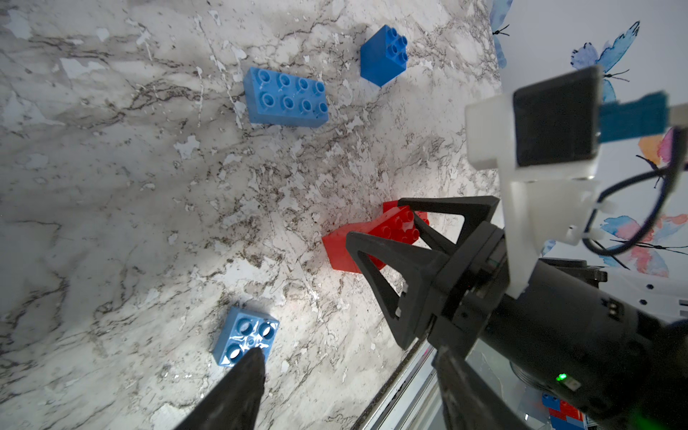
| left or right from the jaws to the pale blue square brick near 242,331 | Left |
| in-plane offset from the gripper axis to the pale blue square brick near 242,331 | Left 7.1 cm, then down 5.0 cm |
